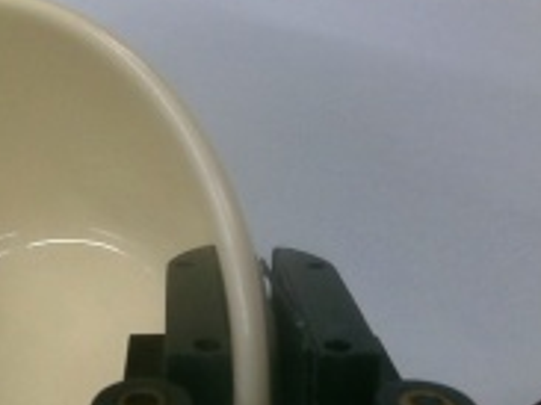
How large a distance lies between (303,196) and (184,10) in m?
0.075

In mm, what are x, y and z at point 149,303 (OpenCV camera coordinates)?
(-24, 20, 126)

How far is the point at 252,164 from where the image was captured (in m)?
0.171

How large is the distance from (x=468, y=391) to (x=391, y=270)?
3.1cm

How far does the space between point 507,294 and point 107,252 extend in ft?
0.282

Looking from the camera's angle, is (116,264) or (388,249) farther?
(388,249)

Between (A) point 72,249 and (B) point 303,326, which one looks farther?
(A) point 72,249

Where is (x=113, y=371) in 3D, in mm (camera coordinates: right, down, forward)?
(-31, 33, 121)

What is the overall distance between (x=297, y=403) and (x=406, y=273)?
0.081 metres

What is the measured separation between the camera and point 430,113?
167mm

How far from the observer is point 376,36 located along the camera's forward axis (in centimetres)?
18.0

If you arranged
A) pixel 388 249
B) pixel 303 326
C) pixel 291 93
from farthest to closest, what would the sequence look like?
pixel 291 93
pixel 388 249
pixel 303 326

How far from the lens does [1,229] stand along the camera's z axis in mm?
137

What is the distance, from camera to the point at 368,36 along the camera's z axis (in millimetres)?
181

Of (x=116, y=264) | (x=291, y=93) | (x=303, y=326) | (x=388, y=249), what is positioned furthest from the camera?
(x=291, y=93)

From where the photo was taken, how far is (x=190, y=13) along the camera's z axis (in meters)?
0.198

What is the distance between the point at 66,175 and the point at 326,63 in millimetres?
87

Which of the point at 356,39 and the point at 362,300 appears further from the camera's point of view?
the point at 356,39

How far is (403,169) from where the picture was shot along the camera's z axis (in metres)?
0.162

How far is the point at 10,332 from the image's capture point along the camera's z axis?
0.132 m

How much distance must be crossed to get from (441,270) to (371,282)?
1.6 centimetres

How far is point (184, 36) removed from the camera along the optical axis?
0.638ft

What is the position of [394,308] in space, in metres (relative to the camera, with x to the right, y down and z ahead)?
(0.028, 0.024, 0.148)
